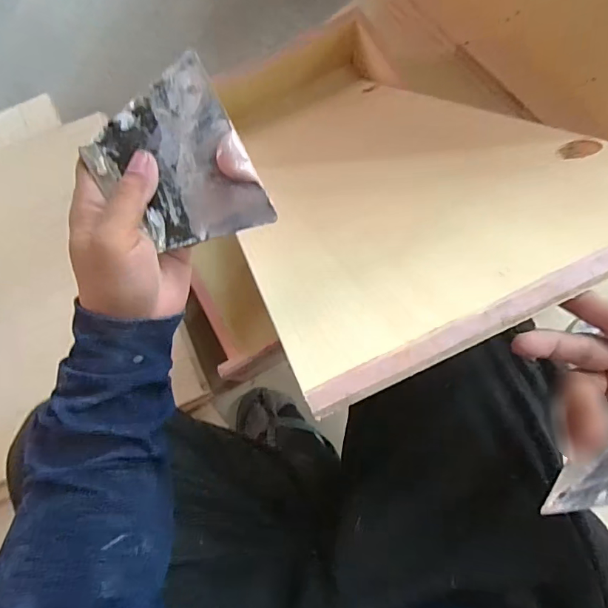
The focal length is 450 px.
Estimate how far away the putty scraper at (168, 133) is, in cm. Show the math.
Opposite edges: (185, 51), (273, 223)
Actual size ≈ 12.7 cm
Apparent size = √((273 − 185)² + (223 − 51)²) = 193 px
Distance from the camera = focal length × actual size / apparent size = 450 × 12.7 / 193 = 29.6 cm
